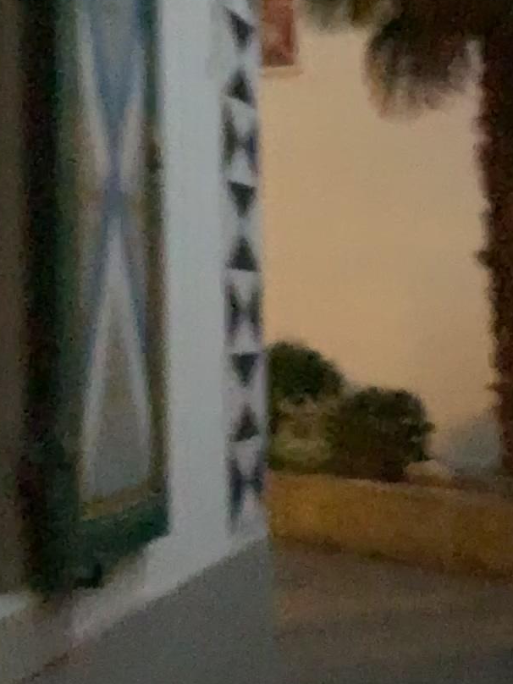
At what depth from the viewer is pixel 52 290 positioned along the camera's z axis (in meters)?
2.69

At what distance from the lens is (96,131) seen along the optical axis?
9.38 ft

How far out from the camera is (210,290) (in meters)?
3.88

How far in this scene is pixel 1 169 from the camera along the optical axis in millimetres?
2577

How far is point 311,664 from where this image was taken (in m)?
5.05

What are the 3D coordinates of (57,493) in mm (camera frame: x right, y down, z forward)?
(-393, 299, 2708)

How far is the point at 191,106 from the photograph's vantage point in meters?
3.65

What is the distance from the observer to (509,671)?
501cm

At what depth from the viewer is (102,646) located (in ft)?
9.74

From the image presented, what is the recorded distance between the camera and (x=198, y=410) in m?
3.73
